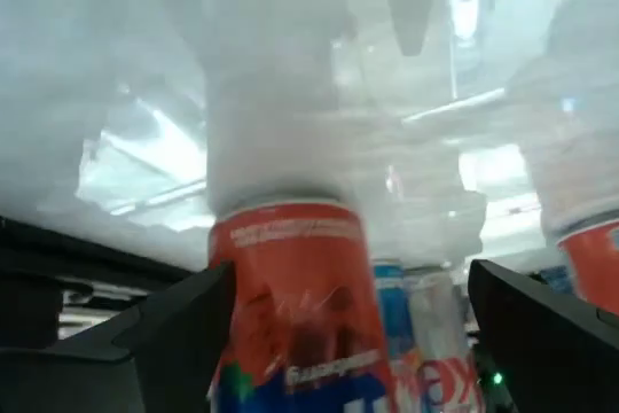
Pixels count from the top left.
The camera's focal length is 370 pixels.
1. How far away from the fingertips is the red strawberry soda can at (618, 234)? Use cm. Answer in a sentence.
I estimate 20.0 cm.
